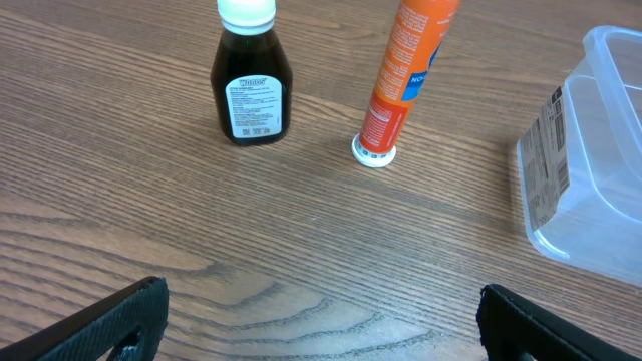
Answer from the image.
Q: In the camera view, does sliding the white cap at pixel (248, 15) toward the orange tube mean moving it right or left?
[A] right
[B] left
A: [A]
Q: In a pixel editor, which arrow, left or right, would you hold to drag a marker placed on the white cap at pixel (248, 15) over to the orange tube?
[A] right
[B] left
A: [A]
